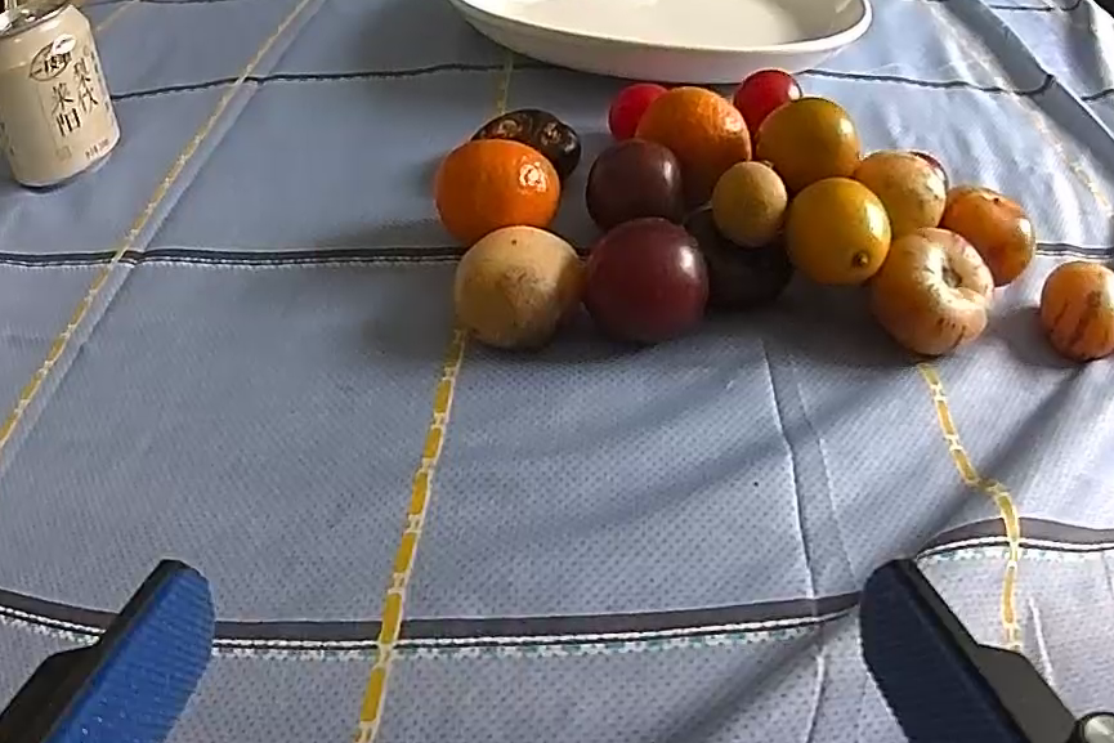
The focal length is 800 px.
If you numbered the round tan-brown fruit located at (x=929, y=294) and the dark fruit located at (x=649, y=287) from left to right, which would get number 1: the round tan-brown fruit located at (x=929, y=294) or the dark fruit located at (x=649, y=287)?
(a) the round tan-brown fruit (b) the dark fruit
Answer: (b)
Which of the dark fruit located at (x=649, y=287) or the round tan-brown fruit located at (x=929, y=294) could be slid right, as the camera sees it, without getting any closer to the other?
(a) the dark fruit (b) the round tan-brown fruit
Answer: (b)
